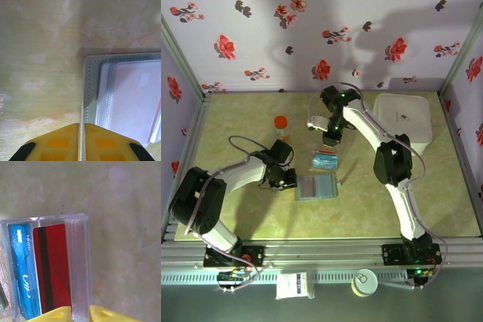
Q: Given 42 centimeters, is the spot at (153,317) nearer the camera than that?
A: yes
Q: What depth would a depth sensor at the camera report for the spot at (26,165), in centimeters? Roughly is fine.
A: 17
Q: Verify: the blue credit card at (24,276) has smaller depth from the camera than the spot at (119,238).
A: yes
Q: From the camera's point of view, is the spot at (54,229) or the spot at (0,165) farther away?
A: spot at (0,165)
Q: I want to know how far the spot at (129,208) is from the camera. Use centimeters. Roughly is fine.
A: 17
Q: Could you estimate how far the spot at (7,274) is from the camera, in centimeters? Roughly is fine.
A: 18
